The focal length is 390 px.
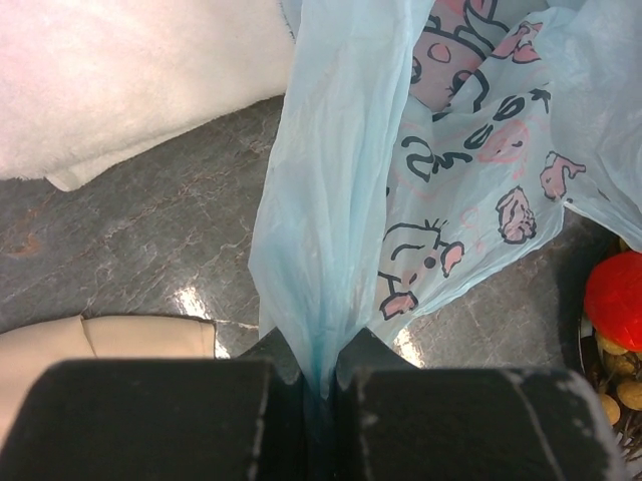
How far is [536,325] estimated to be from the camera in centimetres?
35.4

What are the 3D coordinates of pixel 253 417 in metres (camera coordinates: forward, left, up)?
(0.033, 0.006, -0.015)

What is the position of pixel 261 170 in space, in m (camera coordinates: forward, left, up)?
(0.298, 0.049, 0.054)

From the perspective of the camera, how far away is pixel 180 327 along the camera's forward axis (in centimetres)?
28.2

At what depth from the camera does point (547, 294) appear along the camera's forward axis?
35.5 cm

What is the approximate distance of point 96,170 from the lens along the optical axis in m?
0.268

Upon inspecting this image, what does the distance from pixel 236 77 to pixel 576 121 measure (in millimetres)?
258

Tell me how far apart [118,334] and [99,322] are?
1.6 cm

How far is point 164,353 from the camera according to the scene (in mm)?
274

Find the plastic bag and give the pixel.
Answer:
[331, 180]

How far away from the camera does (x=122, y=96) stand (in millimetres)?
238

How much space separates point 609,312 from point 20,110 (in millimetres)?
420

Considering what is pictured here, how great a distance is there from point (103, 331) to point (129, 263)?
50 mm

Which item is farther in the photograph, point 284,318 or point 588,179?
point 588,179

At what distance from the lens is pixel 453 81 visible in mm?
330

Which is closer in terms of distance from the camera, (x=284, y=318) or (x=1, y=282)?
(x=284, y=318)

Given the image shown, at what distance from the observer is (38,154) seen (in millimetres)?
231

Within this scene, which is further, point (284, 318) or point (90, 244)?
point (90, 244)
